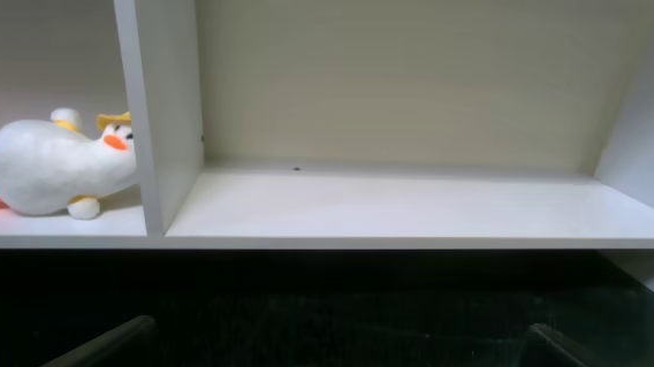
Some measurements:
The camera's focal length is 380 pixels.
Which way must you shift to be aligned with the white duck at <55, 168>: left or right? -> Left, no doubt.
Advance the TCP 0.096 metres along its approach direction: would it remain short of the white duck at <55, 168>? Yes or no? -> Yes
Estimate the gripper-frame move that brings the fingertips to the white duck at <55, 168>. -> The gripper should go 0.226 metres left, 0.035 metres down and 0.194 metres forward.
